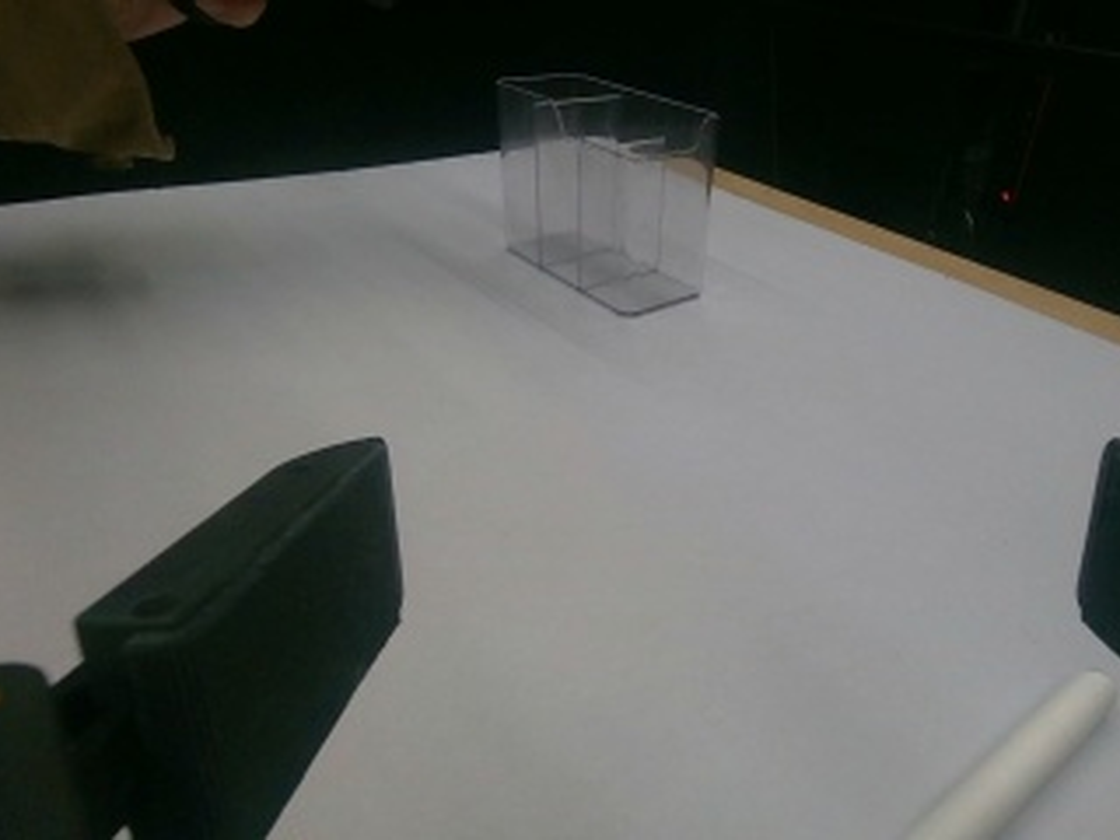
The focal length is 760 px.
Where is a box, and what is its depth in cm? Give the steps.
Location: (610, 148)
Edge pixels: (591, 296), (609, 87)
Apparent span = √((609 − 591)² + (296 − 87)²) = 210 px
True span ≈ 11.1 cm
Depth = focal length × true span ÷ apparent span = 760 × 11.1 ÷ 210 = 40.2 cm
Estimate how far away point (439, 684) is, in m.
0.21
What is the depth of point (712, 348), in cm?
39.3
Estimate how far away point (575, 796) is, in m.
0.18
